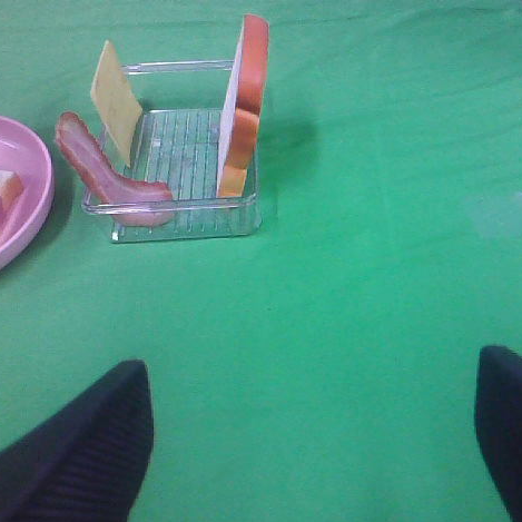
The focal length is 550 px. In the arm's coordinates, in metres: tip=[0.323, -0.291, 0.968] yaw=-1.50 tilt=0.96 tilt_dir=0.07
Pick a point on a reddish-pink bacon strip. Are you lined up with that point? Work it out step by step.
Reddish-pink bacon strip: pixel (76, 141)
Going straight down, the gripper lands: below the picture
Error right in the picture ≈ -0.165 m
Error up in the picture ≈ 0.261 m
Picture right, in the arm's axes = (cos(yaw), sin(yaw)) = (cos(-1.50), sin(-1.50)) = (0.071, -0.997)
Picture up, in the arm's axes = (-sin(yaw), cos(yaw)) = (0.997, 0.071)
Move = error right · picture right + error up · picture up = -0.165 · (0.071, -0.997) + 0.261 · (0.997, 0.071) = (0.249, 0.183) m
Target = tip + move = (0.323, -0.291) + (0.249, 0.183) = (0.572, -0.108) m
Distance to move = √(0.249² + 0.183²) = 0.309 m
Lined up (within 0.02 m)? 0.309 ≥ 0.02, so no
